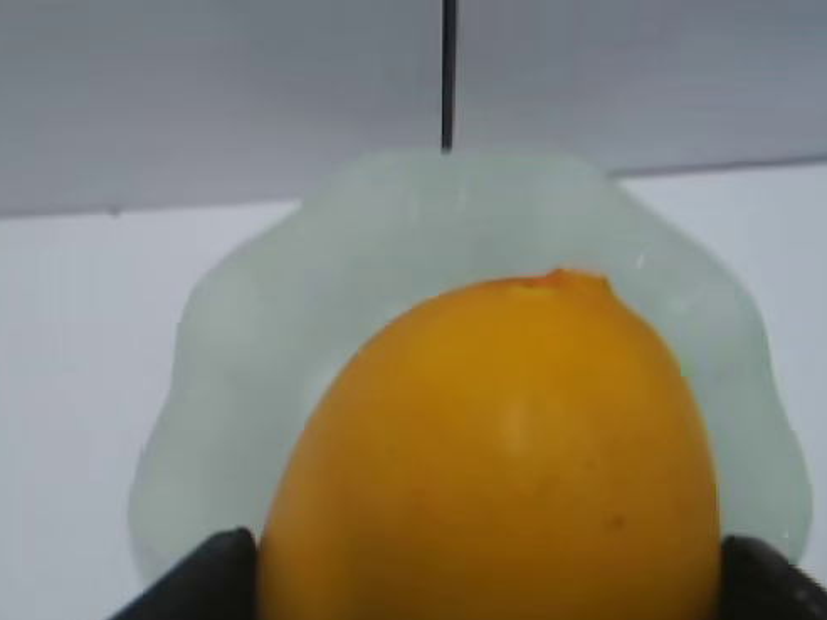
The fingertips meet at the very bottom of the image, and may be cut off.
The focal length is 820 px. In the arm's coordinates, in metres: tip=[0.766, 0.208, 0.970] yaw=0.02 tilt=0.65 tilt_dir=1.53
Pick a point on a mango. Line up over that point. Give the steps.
Mango: pixel (493, 553)
Spot straight below the gripper: (484, 617)
Gap right in the image ≈ -0.001 m
Gap up in the image ≈ 0.007 m
Image right, in the arm's axes = (cos(yaw), sin(yaw)) = (cos(0.02), sin(0.02)) = (1.000, 0.020)
Image up, in the arm's axes = (-sin(yaw), cos(yaw)) = (-0.020, 1.000)
Move = gap right × image right + gap up × image up = -0.001 × (1.000, 0.020) + 0.007 × (-0.020, 1.000) = (-0.001, 0.007) m
Target = tip + move = (0.766, 0.208) + (-0.001, 0.007) = (0.765, 0.215) m
Length of the move = √((-0.001)² + 0.007²) = 0.007 m
Already lined up (within 0.02 m)? 0.007 < 0.02, so yes
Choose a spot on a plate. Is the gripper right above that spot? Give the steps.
Plate: pixel (231, 405)
Spot straight below the gripper: (484, 617)
Gap right in the image ≈ -0.076 m
Gap up in the image ≈ 0.068 m
Image right, in the arm's axes = (cos(yaw), sin(yaw)) = (cos(0.02), sin(0.02)) = (1.000, 0.020)
Image up, in the arm's axes = (-sin(yaw), cos(yaw)) = (-0.020, 1.000)
Move = gap right × image right + gap up × image up = -0.076 × (1.000, 0.020) + 0.068 × (-0.020, 1.000) = (-0.077, 0.066) m
Target = tip + move = (0.766, 0.208) + (-0.077, 0.066) = (0.689, 0.274) m
Length of the move = √((-0.077)² + 0.066²) = 0.101 m
Lined up (within 0.02 m)? 0.101 ≥ 0.02, so no
